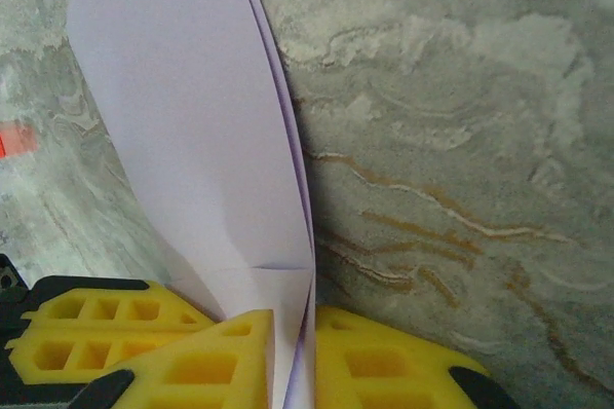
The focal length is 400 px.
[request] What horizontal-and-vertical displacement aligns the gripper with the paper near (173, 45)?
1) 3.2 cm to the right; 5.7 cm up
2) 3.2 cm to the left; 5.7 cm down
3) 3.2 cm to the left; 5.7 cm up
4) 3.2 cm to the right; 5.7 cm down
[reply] 3
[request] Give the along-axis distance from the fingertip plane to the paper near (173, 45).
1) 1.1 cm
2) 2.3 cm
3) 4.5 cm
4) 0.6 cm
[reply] 3
